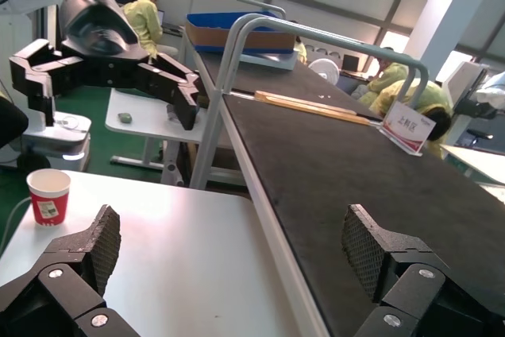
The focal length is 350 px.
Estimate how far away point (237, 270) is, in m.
0.700
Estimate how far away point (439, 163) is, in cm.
86.1
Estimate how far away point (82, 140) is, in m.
2.008
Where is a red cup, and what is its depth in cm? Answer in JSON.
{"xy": [49, 182], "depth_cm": 65.6}
